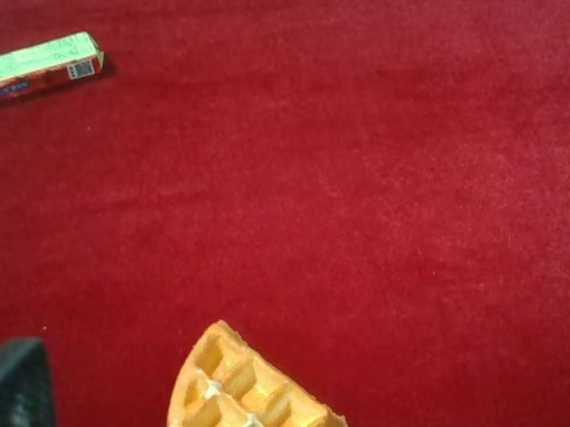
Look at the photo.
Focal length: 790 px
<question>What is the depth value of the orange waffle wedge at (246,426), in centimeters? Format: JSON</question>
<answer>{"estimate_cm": 35.9}</answer>
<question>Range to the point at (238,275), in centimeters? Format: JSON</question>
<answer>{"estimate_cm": 45.2}</answer>
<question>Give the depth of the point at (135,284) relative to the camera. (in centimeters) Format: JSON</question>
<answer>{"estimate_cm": 45.0}</answer>
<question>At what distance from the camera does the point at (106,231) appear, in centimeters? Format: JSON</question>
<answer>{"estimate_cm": 47.4}</answer>
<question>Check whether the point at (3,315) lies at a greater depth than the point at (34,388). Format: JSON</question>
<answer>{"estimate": true}</answer>
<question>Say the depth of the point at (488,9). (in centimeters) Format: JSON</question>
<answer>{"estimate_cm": 60.3}</answer>
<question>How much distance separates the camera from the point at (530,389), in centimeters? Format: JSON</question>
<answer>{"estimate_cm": 40.4}</answer>
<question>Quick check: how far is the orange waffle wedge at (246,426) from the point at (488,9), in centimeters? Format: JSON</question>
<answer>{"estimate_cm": 39.2}</answer>
